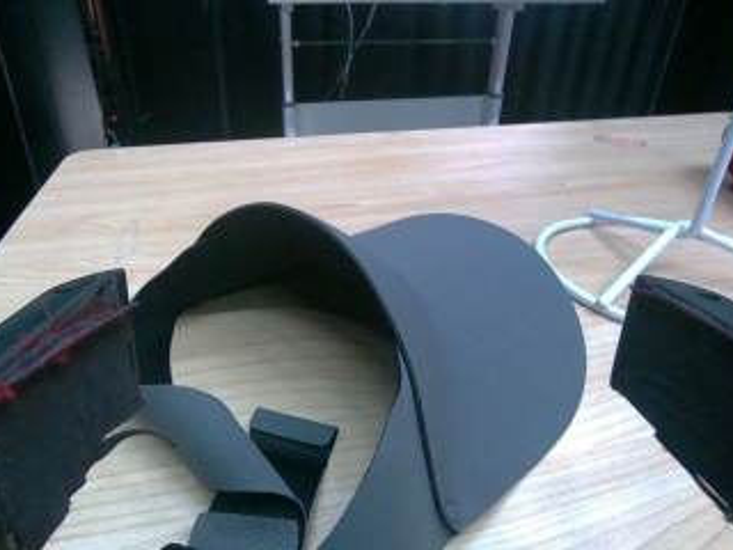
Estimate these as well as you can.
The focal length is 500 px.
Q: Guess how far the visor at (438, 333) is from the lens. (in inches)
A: About 6.7 inches
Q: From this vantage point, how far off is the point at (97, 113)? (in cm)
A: About 134.8 centimetres
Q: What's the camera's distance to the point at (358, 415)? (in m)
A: About 0.189 metres
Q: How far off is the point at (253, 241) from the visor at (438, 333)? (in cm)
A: About 9.2 centimetres
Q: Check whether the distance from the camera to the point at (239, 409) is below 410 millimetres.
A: Yes
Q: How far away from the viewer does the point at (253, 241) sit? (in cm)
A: About 21.4 centimetres
